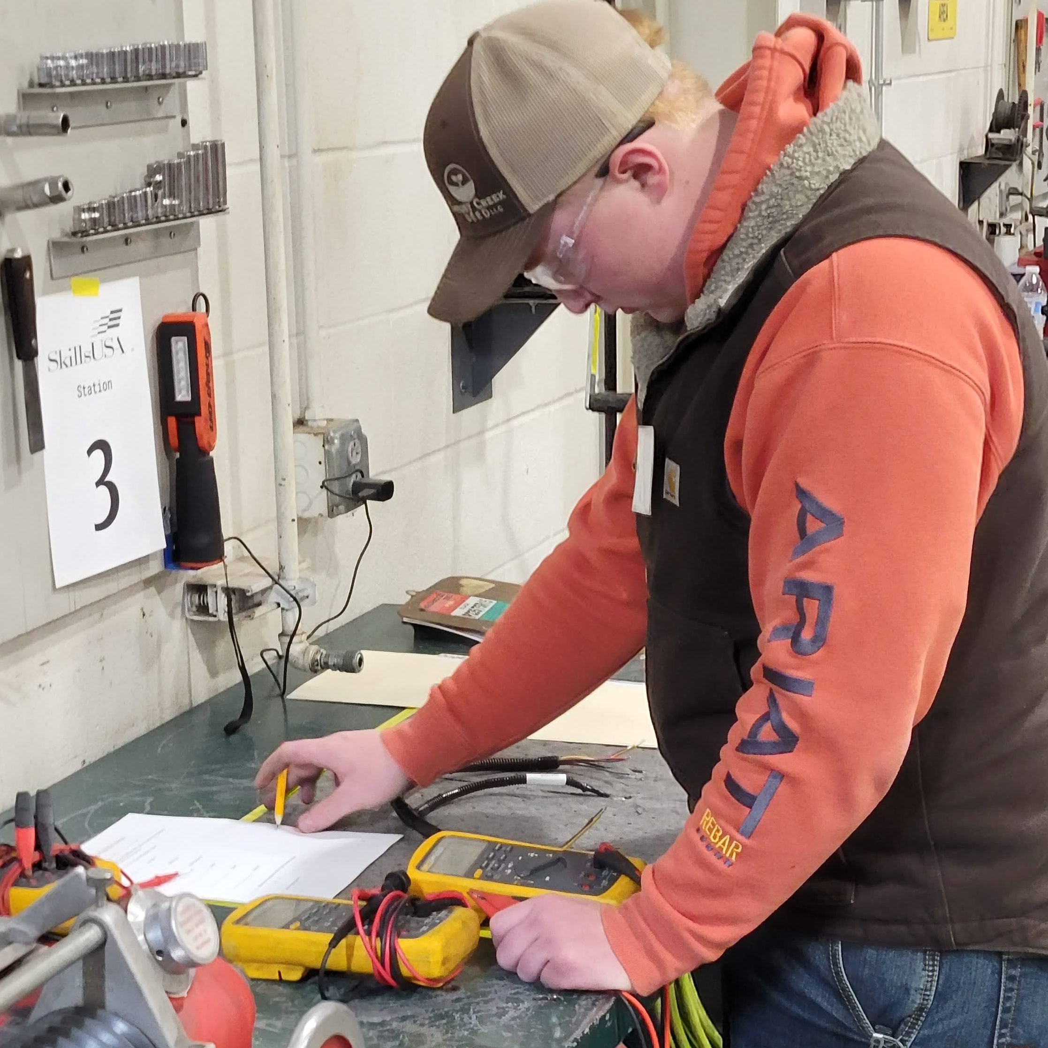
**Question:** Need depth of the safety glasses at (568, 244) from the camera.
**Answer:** Roughly 1.671 m from the viewpoint.

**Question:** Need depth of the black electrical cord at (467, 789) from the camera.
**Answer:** Roughly 1.992 m from the viewpoint.

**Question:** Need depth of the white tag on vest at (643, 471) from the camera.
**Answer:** Roughly 1.760 m from the viewpoint.

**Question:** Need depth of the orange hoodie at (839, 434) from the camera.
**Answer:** Roughly 1.505 m from the viewpoint.

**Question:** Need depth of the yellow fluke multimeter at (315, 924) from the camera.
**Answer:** Roughly 1.691 m from the viewpoint.

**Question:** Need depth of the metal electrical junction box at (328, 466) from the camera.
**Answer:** Roughly 2.429 m from the viewpoint.

